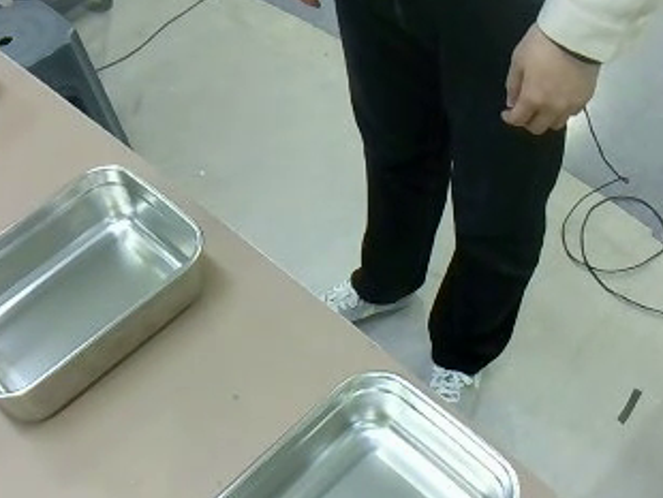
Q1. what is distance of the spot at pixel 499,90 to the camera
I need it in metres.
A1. I'd say 0.89 metres.

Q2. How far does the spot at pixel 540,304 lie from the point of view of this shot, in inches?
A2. 64 inches or so.

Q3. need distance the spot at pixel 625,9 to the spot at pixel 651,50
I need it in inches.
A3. Around 71 inches.

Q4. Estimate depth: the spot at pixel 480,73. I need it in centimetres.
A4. I'd estimate 88 centimetres.

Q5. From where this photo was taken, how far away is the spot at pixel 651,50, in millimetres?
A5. It's roughly 2243 millimetres from the lens.

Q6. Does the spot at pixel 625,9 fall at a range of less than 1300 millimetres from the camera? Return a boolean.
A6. True

